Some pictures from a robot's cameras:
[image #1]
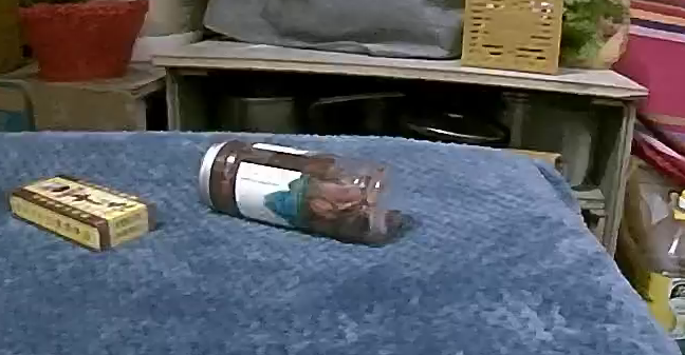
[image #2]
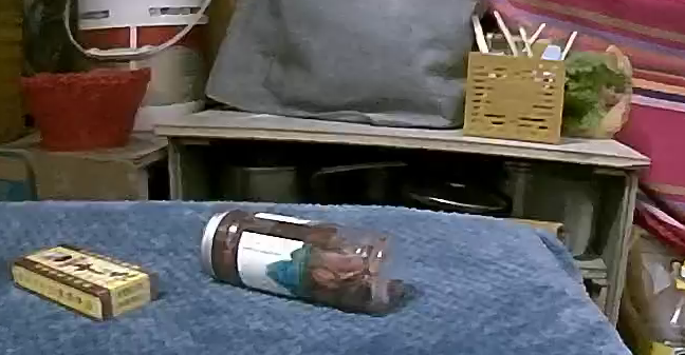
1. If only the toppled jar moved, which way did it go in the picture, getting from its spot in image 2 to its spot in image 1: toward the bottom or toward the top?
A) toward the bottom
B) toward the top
B
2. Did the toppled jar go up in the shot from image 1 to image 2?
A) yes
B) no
B
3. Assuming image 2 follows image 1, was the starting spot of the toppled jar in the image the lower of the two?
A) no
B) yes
A
